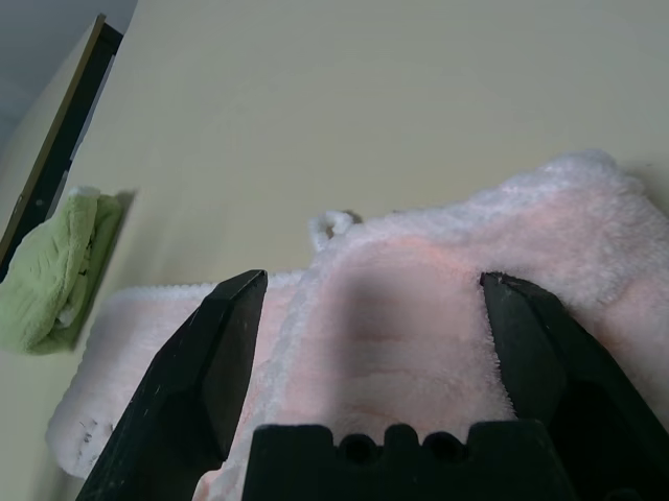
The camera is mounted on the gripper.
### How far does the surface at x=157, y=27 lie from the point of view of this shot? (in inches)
25

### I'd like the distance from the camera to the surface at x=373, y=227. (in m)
0.15

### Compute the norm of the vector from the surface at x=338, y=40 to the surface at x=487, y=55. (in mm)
114

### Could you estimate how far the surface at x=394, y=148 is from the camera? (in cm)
19

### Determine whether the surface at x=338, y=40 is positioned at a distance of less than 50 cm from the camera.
Yes.

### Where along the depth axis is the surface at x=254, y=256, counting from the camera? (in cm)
23

